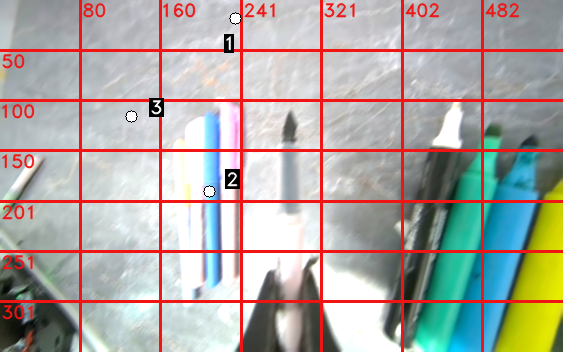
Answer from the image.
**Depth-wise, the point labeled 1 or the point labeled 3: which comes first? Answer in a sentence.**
The point labeled 1 is nearer the lens.

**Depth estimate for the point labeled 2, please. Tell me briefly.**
167 millimeters or so.

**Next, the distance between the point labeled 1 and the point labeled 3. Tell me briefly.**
157 millimeters

